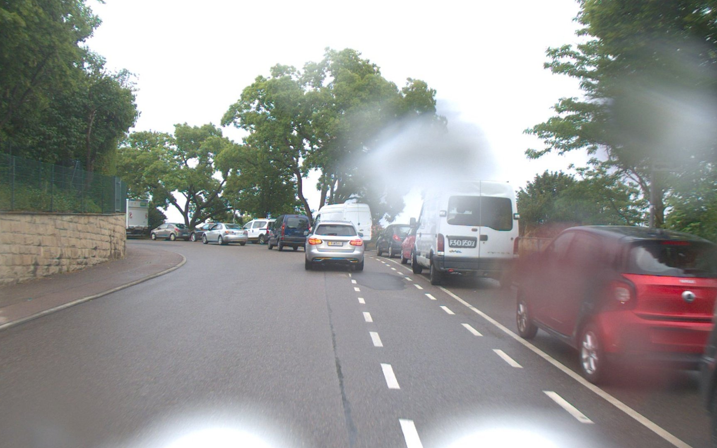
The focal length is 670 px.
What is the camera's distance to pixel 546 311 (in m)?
8.47

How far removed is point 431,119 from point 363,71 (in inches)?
236

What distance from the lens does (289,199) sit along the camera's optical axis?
188 feet

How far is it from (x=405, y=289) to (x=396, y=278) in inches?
107

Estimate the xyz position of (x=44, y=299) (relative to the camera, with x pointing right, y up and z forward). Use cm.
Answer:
(-606, -140, 1287)

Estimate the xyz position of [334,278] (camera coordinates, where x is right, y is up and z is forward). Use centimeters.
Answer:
(-60, -131, 1689)

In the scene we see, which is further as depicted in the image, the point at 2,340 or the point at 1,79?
the point at 1,79

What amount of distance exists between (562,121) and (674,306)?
503 inches

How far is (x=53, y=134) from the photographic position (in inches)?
807

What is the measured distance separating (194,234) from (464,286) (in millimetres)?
42379

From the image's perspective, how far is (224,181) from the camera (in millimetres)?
62138

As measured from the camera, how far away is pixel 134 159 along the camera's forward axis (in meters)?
61.4

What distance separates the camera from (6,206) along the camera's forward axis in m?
16.2

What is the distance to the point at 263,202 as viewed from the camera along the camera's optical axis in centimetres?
5647

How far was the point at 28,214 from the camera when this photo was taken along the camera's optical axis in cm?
1647

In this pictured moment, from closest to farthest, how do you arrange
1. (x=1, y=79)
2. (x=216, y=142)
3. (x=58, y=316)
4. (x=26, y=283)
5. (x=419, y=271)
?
1. (x=58, y=316)
2. (x=1, y=79)
3. (x=26, y=283)
4. (x=419, y=271)
5. (x=216, y=142)

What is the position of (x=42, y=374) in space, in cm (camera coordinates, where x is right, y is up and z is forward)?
(-326, -148, 687)

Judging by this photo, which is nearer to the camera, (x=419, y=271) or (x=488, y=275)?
(x=488, y=275)

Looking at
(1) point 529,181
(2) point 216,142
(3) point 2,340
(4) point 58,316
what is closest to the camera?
(3) point 2,340

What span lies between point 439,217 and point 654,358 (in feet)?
31.5

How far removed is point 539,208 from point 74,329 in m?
33.5

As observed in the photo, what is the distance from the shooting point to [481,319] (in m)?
10.8

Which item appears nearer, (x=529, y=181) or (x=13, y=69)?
(x=13, y=69)
